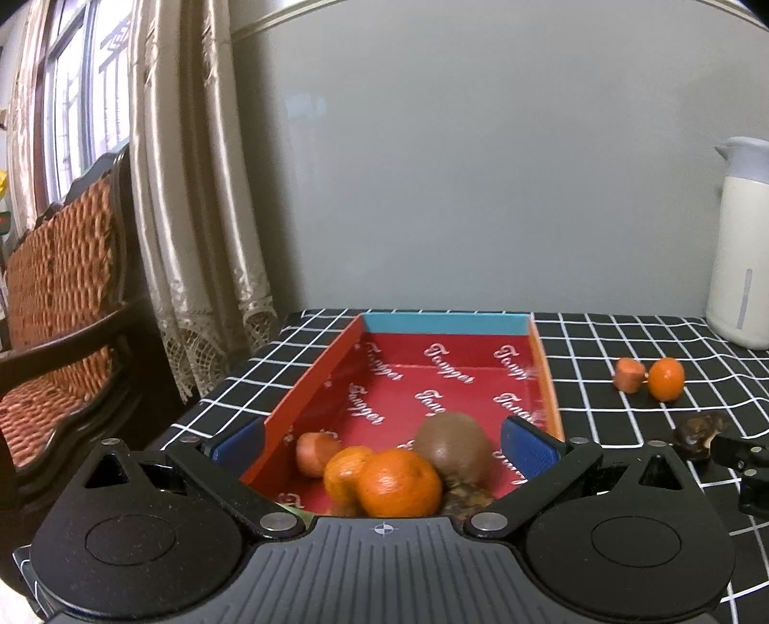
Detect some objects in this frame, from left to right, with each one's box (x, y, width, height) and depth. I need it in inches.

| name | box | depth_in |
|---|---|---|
| beige curtain | [130, 0, 145, 397] | 20.8 |
| red box | [242, 313, 322, 201] | 13.2 |
| brown round fruit | [296, 432, 46, 46] | 8.6 |
| orange fruit | [323, 446, 51, 61] | 7.4 |
| orange fruit | [357, 448, 85, 69] | 6.3 |
| brown round fruit | [412, 412, 82, 73] | 7.6 |
| dark brown mushroom | [440, 479, 55, 42] | 6.6 |
| orange fruit | [647, 358, 38, 44] | 9.4 |

